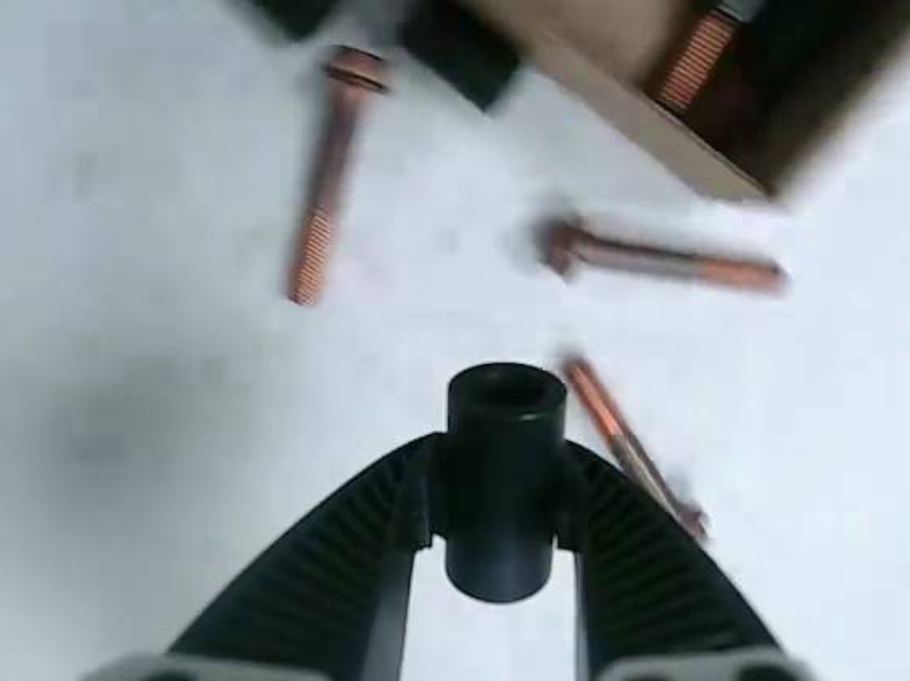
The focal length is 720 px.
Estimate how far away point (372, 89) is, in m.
0.195
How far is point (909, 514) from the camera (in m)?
0.238
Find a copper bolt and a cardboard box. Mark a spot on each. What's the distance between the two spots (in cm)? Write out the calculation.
Copper bolt: at (355, 71), depth ~ 19.4 cm
Cardboard box: at (591, 28), depth ~ 19.2 cm
Offset in the image plane ~ 6.4 cm
Depth offset = 19.4 - 19.2 = 0.2 cm
Distance = sqrt(offset in the image plane**2 + depth offset**2) = sqrt(6.4**2 + 0.2**2) = 6.4 cm
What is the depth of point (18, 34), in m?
0.190
